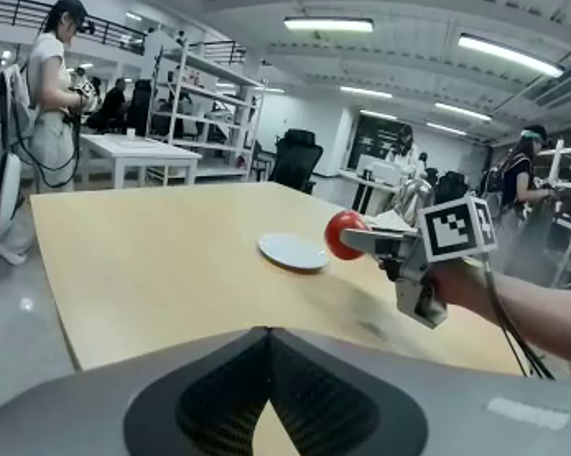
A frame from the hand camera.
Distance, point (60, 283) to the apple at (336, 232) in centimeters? About 40.3 centimeters.
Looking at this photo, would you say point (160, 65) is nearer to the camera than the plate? No.
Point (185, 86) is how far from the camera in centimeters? About 271.4 centimeters.
